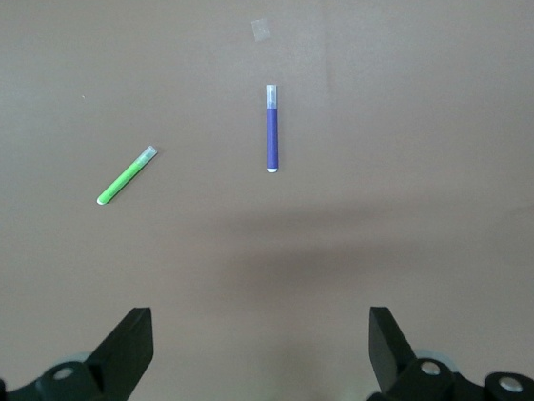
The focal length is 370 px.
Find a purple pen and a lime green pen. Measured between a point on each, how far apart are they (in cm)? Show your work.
Purple pen: pixel (272, 89), depth ≈ 55.7 cm
Lime green pen: pixel (134, 168), depth ≈ 58.8 cm
Offset in the image plane ≈ 25.1 cm
Depth offset = 58.8 - 55.7 = 3.1 cm
Distance = sqrt(offset in the image plane^2 + depth offset^2) = sqrt(25.1^2 + 3.1^2) = 25.3 cm
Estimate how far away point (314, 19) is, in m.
0.539
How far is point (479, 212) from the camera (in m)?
0.559
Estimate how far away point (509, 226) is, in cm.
55.8
